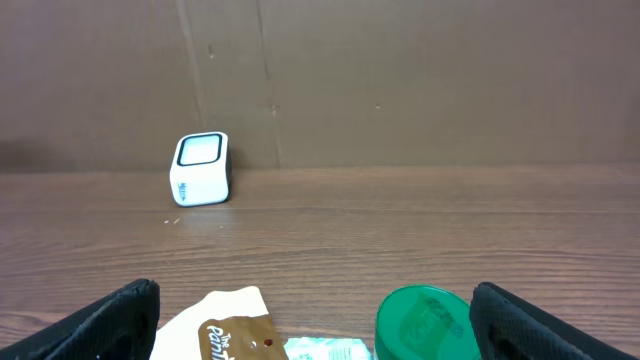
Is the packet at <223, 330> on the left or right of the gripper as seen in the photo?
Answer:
left
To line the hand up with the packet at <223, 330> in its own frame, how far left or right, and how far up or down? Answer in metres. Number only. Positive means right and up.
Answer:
-0.078, -0.155
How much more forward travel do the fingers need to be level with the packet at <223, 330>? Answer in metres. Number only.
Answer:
0.119
